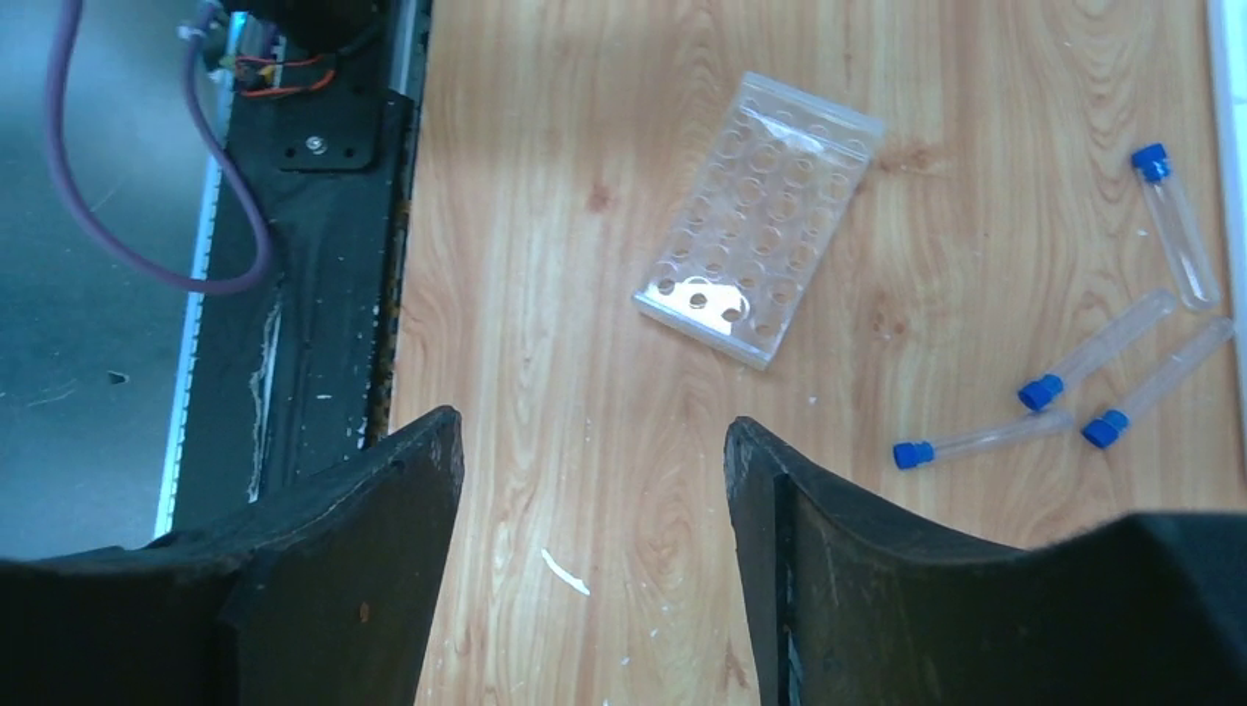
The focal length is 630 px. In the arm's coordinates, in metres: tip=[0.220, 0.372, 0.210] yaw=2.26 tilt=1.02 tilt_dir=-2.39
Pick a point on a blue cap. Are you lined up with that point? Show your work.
Blue cap: pixel (1102, 433)
Going straight down, the gripper lands at: (650, 432)
Error right in the picture ≈ 0.218 m
Error up in the picture ≈ -0.003 m
Picture right, in the arm's axes = (cos(yaw), sin(yaw)) = (cos(2.26), sin(2.26)) = (-0.636, 0.772)
Picture up, in the arm's axes = (-sin(yaw), cos(yaw)) = (-0.772, -0.636)
Move = error right · picture right + error up · picture up = 0.218 · (-0.636, 0.772) + (-0.003) · (-0.772, -0.636) = (-0.136, 0.170) m
Target = tip + move = (0.220, 0.372) + (-0.136, 0.170) = (0.084, 0.542) m
Distance to move = √((-0.136)² + 0.170²) = 0.218 m
Lined up (within 0.02 m)? 0.218 ≥ 0.02, so no
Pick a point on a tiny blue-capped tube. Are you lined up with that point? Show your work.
Tiny blue-capped tube: pixel (1153, 308)
Going straight down, the gripper lands at: (650, 432)
Error right in the picture ≈ 0.247 m
Error up in the picture ≈ 0.057 m
Picture right, in the arm's axes = (cos(yaw), sin(yaw)) = (cos(2.26), sin(2.26)) = (-0.636, 0.772)
Picture up, in the arm's axes = (-sin(yaw), cos(yaw)) = (-0.772, -0.636)
Move = error right · picture right + error up · picture up = 0.247 · (-0.636, 0.772) + 0.057 · (-0.772, -0.636) = (-0.201, 0.154) m
Target = tip + move = (0.220, 0.372) + (-0.201, 0.154) = (0.019, 0.526) m
Distance to move = √((-0.201)² + 0.154²) = 0.253 m
Lined up (within 0.02 m)? 0.253 ≥ 0.02, so no
